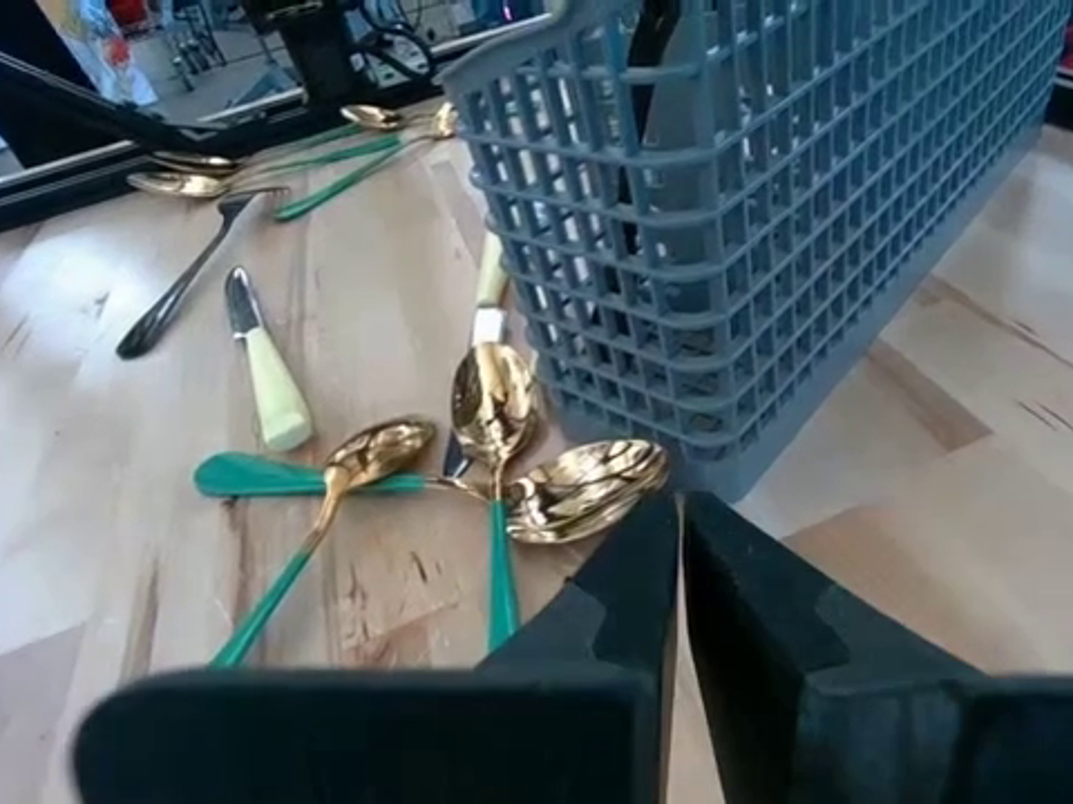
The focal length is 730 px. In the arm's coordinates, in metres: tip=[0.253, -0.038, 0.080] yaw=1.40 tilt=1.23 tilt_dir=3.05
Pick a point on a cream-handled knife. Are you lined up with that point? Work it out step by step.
Cream-handled knife: at (264, 387)
Spot straight below the gripper: (751, 791)
Offset right in the image ≈ -0.192 m
Offset up in the image ≈ 0.178 m
Image right, in the arm's axes = (cos(yaw), sin(yaw)) = (cos(1.40), sin(1.40)) = (0.170, 0.985)
Image up, in the arm's axes = (-sin(yaw), cos(yaw)) = (-0.985, 0.170)
Move = offset right × image right + offset up × image up = -0.192 × (0.170, 0.985) + 0.178 × (-0.985, 0.170) = (-0.208, -0.159) m
New position = tip + move = (0.253, -0.038) + (-0.208, -0.159) = (0.045, -0.197) m
Distance to move = √((-0.208)² + (-0.159)²) = 0.262 m
Lined up (within 0.02 m)? 0.262 ≥ 0.02, so no
